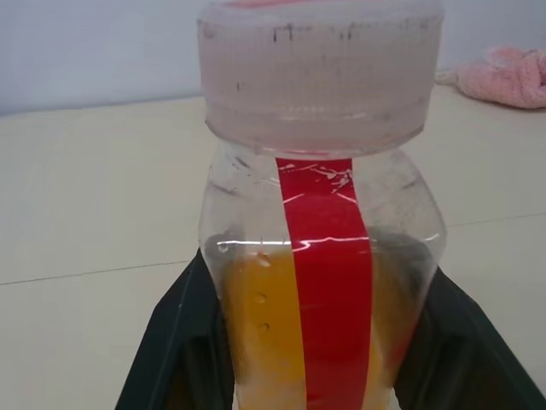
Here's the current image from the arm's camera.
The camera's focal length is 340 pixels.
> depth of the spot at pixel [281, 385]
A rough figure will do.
I'd estimate 3 in.
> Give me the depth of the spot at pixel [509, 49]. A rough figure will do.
Somewhere near 18 in.
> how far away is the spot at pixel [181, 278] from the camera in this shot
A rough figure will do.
3 in from the camera.
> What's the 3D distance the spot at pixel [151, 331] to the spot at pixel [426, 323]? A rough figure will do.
Around 2 in.
